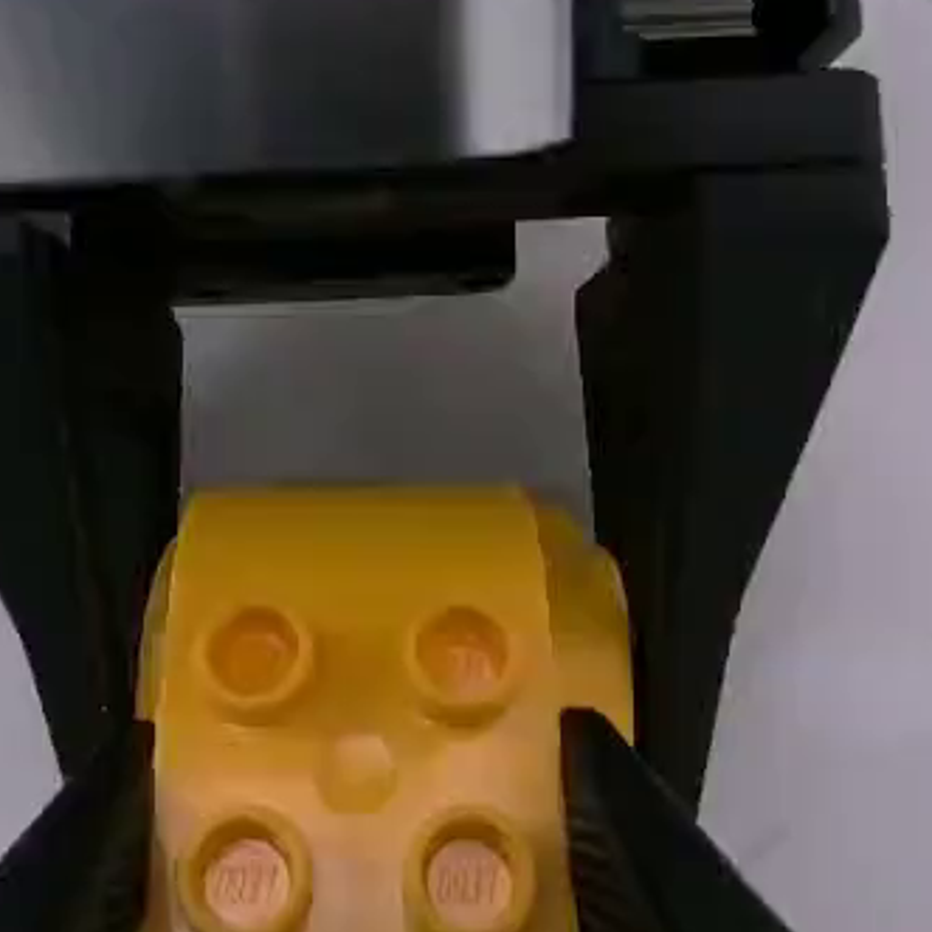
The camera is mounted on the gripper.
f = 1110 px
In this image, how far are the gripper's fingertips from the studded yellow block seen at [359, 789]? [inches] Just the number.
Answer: 0.4
